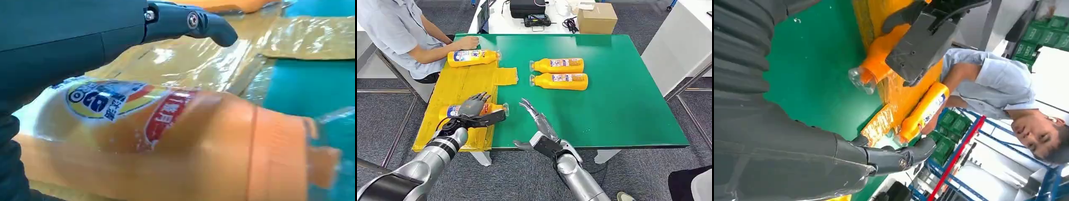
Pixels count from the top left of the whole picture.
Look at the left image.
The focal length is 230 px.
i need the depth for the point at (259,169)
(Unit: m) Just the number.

0.099

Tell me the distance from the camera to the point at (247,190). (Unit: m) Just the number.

0.098

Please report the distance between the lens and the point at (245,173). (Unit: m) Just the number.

0.099

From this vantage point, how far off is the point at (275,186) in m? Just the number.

0.098

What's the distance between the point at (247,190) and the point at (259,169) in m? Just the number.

0.010

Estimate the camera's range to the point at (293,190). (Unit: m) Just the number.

0.098

